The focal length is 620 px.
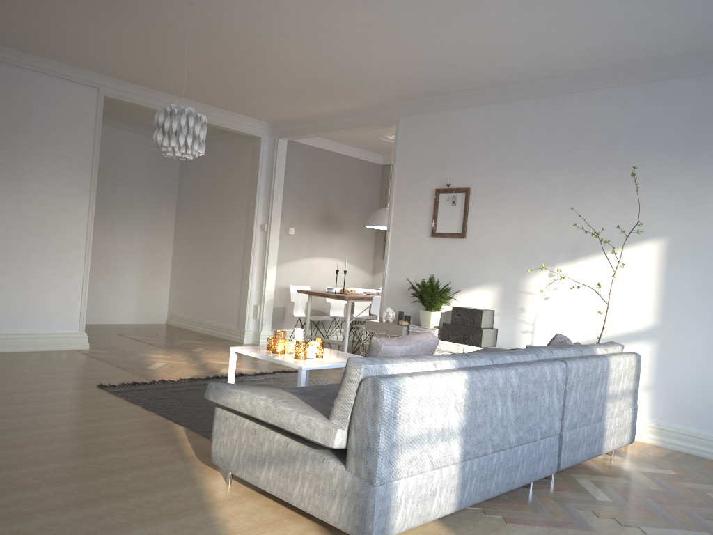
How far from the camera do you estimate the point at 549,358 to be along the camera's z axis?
342 cm

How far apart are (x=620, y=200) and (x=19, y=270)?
5389mm

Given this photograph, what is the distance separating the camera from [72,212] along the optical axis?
6195mm

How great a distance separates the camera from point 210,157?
8578mm

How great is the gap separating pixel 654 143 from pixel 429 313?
2.29m

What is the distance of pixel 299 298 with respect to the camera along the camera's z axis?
799 cm

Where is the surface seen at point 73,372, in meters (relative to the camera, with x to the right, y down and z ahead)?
(-2.38, 0.80, 5.19)

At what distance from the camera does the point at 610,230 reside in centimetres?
479

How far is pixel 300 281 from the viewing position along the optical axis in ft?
27.5

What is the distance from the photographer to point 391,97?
6.08 m

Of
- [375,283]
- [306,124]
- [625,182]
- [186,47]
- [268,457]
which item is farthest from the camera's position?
[375,283]

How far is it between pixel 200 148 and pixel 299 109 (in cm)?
289

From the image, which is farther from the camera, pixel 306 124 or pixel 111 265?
pixel 111 265

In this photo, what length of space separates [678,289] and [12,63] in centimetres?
599

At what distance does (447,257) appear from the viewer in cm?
586

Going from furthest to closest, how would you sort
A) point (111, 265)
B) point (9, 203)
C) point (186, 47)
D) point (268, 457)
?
point (111, 265) > point (9, 203) > point (186, 47) > point (268, 457)

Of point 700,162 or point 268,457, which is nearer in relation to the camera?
point 268,457

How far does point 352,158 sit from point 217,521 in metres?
6.97

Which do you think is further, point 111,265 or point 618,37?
point 111,265

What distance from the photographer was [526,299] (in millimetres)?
5257

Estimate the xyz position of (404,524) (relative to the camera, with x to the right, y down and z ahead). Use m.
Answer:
(0.18, 0.94, 2.36)

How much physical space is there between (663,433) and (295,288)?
473cm

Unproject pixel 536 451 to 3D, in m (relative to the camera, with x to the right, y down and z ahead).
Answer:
(0.90, 0.87, 3.09)
